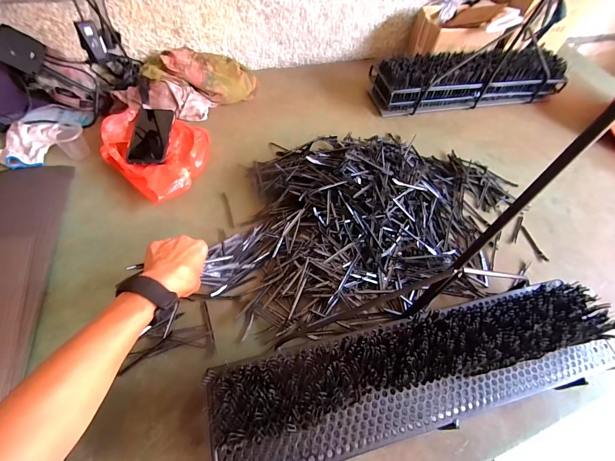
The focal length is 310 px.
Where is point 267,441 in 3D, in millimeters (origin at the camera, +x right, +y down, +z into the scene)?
(-48, 254, 368)

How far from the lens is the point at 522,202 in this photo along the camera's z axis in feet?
0.854

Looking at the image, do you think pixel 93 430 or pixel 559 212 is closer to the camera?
pixel 93 430

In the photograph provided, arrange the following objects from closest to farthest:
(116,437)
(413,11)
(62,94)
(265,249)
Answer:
(116,437)
(265,249)
(62,94)
(413,11)

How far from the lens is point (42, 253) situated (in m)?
0.545

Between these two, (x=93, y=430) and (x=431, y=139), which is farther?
(x=431, y=139)

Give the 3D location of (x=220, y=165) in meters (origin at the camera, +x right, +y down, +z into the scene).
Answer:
(-0.201, -0.150, 0.709)

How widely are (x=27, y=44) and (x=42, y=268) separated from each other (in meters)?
0.528

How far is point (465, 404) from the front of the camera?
425 millimetres

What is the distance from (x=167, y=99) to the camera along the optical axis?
75.0cm

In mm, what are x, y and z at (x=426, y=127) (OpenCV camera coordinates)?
(330, -287, 850)

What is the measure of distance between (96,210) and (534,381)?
0.819 metres

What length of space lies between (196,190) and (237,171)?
0.333 feet

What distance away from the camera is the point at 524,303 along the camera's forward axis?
45.6cm

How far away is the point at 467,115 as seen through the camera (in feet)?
3.000

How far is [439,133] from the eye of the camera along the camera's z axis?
855 mm

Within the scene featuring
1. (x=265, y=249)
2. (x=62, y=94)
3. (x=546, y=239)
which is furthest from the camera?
(x=62, y=94)

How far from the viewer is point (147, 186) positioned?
0.612m

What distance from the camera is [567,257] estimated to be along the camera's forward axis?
644 millimetres

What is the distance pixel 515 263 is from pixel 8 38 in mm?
1173

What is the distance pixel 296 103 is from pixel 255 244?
0.477 metres

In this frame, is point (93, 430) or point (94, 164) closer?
point (93, 430)

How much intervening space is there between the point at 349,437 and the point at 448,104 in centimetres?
88.1
